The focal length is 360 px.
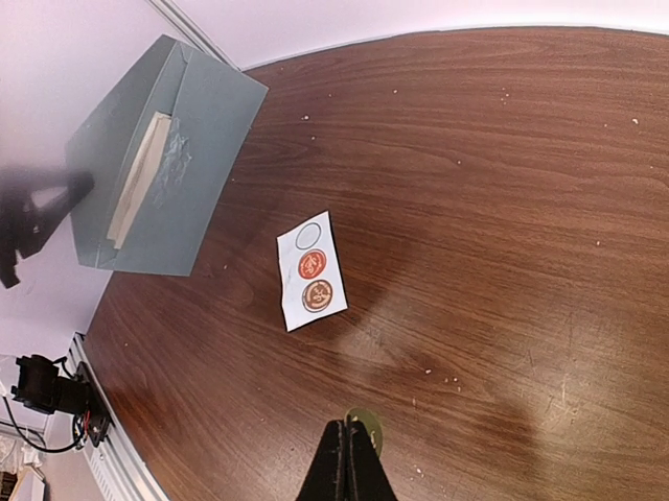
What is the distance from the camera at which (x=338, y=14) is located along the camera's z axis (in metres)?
0.51

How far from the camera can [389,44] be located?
0.47 m

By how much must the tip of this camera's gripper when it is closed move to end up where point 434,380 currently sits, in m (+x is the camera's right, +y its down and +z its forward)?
(0.068, 0.043, 0.150)

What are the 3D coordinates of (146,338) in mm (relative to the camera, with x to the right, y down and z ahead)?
(-283, 133, 458)

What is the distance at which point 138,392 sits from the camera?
41.8cm

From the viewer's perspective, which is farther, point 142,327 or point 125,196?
point 142,327

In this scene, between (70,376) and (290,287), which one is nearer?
(290,287)

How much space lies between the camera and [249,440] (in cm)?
29.7

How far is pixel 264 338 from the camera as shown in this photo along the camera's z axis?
1.124 ft

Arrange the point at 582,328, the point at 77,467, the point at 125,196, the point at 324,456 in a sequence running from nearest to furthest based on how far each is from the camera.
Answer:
1. the point at 324,456
2. the point at 582,328
3. the point at 125,196
4. the point at 77,467

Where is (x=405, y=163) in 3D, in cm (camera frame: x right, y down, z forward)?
(6.7, -8.7, 35.0)

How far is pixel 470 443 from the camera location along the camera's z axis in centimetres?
20.8

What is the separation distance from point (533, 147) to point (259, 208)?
1.060 ft

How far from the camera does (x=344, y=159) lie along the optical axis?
40.0 cm

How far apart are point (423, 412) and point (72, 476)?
25.86 inches

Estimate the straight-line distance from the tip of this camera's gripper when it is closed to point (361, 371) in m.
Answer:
0.19

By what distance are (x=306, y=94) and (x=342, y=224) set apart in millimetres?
276

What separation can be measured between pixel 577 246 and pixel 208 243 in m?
0.43

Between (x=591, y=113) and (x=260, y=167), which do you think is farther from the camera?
(x=260, y=167)

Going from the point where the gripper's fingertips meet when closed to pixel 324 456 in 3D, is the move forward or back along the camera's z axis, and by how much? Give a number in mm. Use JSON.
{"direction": "back", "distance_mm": 20}

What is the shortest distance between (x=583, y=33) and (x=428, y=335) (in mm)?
393

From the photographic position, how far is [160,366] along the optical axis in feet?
1.36

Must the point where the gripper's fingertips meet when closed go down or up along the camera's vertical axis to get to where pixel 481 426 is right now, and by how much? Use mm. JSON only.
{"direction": "down", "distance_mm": 68}

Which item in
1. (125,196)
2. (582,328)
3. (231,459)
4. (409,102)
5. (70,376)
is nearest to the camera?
(582,328)

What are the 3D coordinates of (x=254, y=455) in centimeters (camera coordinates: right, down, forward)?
(-7.9, 19.4, 28.6)

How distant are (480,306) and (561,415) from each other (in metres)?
0.10

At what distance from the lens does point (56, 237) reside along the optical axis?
0.56m
